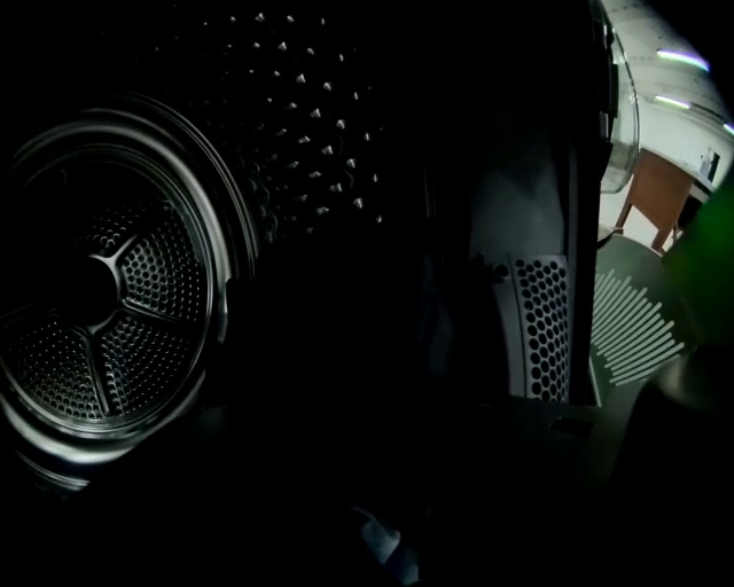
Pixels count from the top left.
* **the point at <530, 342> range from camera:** 7 centimetres
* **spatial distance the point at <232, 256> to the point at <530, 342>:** 39 centimetres
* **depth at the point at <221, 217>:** 23 centimetres
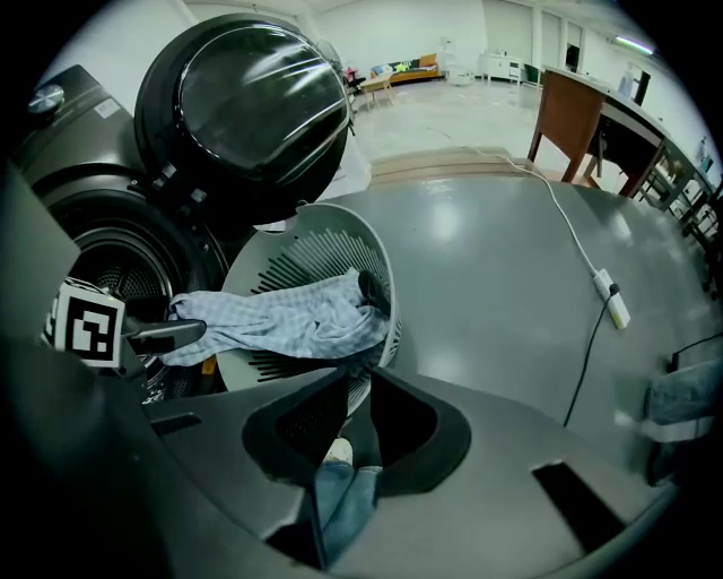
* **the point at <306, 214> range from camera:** 29 centimetres
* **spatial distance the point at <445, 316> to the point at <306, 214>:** 38 centimetres
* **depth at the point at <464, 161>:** 76 centimetres
